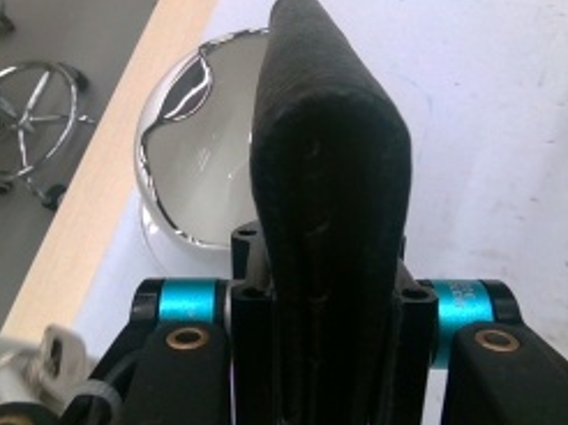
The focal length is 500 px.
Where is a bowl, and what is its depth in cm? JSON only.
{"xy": [190, 169], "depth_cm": 30.5}
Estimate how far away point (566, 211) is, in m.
0.305
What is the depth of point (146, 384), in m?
0.066
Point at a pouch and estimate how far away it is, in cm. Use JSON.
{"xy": [333, 176], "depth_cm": 6.7}
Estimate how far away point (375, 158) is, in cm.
6.5
